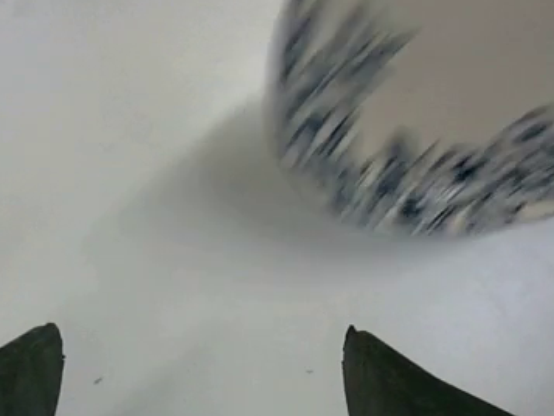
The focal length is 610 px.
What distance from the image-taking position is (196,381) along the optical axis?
1.177ft

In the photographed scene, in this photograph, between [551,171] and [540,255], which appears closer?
[551,171]

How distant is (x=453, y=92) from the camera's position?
0.22m

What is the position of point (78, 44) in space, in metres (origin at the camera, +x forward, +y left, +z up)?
(0.355, 0.116, 0.095)

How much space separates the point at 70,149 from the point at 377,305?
20.7 cm

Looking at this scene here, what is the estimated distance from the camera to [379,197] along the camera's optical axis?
0.26 m

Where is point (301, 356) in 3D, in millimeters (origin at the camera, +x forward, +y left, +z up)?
(368, -15, -91)

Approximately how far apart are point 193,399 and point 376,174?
19.5 centimetres

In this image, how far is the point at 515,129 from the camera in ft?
0.78

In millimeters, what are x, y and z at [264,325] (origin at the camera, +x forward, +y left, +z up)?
(365, 8, -71)

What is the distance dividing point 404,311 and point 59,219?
0.21m

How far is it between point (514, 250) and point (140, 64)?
0.25 m

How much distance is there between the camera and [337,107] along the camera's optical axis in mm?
215

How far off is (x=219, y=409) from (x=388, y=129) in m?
0.22

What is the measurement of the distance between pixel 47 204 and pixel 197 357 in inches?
5.03

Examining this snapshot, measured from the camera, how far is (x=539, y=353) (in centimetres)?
38.8

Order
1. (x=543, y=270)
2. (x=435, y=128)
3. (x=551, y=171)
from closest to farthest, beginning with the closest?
(x=435, y=128) → (x=551, y=171) → (x=543, y=270)

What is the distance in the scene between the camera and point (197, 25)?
36.5 centimetres

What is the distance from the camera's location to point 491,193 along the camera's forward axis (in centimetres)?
26.3

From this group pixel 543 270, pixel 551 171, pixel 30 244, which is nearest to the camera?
pixel 551 171

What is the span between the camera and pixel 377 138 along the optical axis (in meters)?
0.23

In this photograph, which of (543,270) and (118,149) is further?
(543,270)
